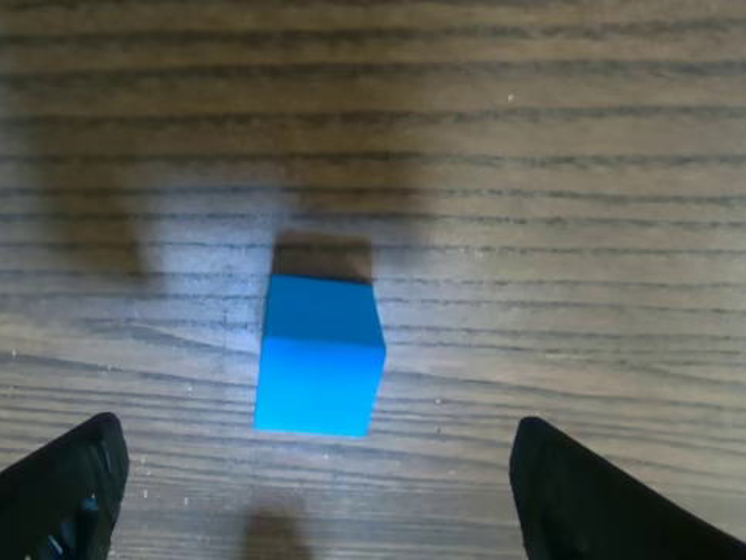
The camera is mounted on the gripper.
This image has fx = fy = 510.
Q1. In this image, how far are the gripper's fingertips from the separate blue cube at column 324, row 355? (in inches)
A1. It's 0.7 inches.

